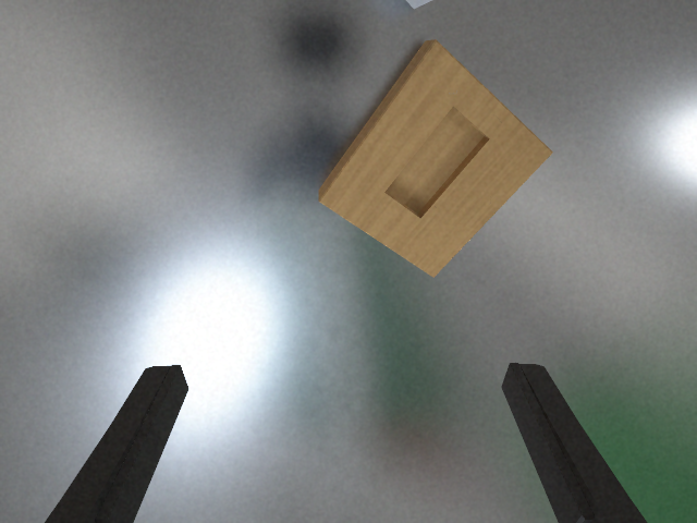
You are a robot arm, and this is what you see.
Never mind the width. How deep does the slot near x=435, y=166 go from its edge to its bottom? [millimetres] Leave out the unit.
5

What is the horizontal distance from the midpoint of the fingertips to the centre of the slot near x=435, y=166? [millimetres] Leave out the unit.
53

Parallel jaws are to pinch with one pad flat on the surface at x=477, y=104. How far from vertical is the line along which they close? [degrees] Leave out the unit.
0

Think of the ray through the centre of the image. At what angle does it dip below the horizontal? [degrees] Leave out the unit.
61

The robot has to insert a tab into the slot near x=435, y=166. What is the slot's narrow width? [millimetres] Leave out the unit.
18

